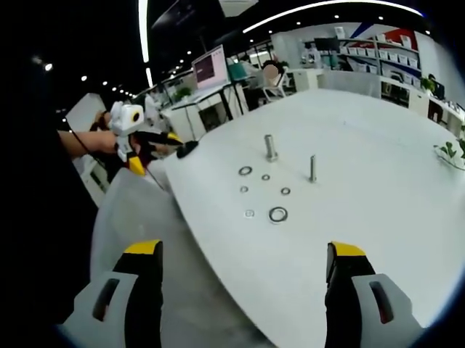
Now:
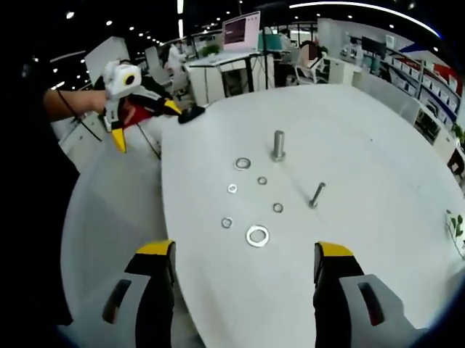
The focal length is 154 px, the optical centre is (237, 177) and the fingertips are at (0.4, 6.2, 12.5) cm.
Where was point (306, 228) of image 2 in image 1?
[314, 199]
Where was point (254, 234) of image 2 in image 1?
[274, 214]
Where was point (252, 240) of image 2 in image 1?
[274, 219]
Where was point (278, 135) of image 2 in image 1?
[268, 138]
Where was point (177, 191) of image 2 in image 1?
[196, 206]
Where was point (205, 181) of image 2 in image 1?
[219, 191]
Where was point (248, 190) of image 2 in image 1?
[257, 187]
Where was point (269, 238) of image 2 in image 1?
[287, 214]
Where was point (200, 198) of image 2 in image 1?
[220, 204]
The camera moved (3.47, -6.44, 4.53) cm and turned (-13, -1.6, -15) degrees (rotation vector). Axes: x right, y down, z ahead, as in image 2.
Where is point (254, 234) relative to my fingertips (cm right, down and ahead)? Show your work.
Same point in image 1: (274, 214)
Lens distortion: small
With the camera's turn undone = (274, 214) rotated by (13, 1.6, 15) degrees = (271, 187)
Disparity in y = 187 - 234 = -47 px
Pixels from centre = 187 - 177 = 10 px
Depth = (focal length * move down - pixels from centre * move ahead) / disparity = (154 * (-6.44) - 10 * 4.53) / (-47) = (-991.76 - 45.3) / (-47) = -1037.06 / (-47) = 22.1 cm
Right of the camera ~ 2.6 cm
Down from the camera ~ 8.7 cm
Offset = (right, down, depth) - fingertips = (2.6, 8.7, 22.1) - (0.4, 6.2, 12.5) = (2.2, 2.5, 9.6) cm
Is that point where the fingertips would close? no
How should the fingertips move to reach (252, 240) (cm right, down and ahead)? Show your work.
Same point in image 1: (274, 219)
Lens distortion: small
With the camera's turn undone = (274, 219) rotated by (13, 1.6, 15) degrees = (270, 192)
Disparity in y = 192 - 240 = -48 px
Pixels from centre = 192 - 177 = 15 px
Depth = (focal length * move down - pixels from centre * move ahead) / disparity = (154 * (-6.44) - 15 * 4.53) / (-48) = (-991.76 - 67.95) / (-48) = -1059.71 / (-48) = 22.1 cm
Right of the camera ~ 2.3 cm
Down from the camera ~ 9.7 cm
Offset = (right, down, depth) - fingertips = (2.3, 9.7, 22.1) - (0.4, 6.2, 12.5) = (1.9, 3.5, 9.6) cm
Is that point where the fingertips would close? no
